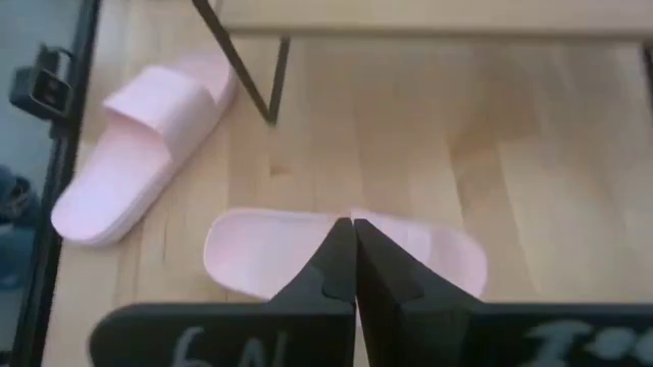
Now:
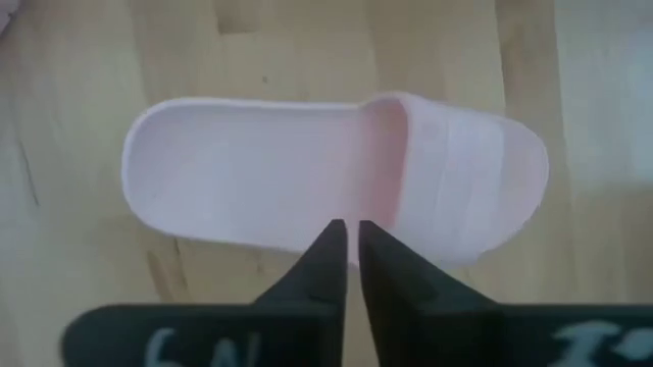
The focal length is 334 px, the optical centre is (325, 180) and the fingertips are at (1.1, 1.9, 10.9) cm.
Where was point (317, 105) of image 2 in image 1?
[320, 216]
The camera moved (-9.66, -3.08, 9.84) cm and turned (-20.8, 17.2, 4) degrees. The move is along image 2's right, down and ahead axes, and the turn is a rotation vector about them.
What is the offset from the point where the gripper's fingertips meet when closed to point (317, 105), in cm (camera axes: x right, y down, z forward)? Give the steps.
Match in image 1: (320, 216)
Lens distortion: small
Without the rotation = (320, 216) rotated by (20.8, -17.2, -4) degrees = (212, 95)
Shift in x = 212 - 317 = -105 px
Pixels from centre = 212 - 325 = -113 px
Depth = (focal length · move right - pixels from centre · move ahead) / shift = (334 · (-9.66) - (-113) · 9.84) / (-105) = (-3226.44 - (-1111.92)) / (-105) = -2114.52 / (-105) = 20.1 cm
Right of the camera = (x - centre x) · depth / focal length = (317 - 325) · 20.1 / 334 = -0.5 cm
Down from the camera = (y - centre y) · depth / focal length = (105 - 180) · 20.1 / 334 = -4.5 cm
From the fingertips = (right, down, depth) - fingertips = (-0.5, -4.5, 20.1) - (1.1, 1.9, 10.9) = (-1.6, -6.4, 9.2) cm
Between the fingers? no
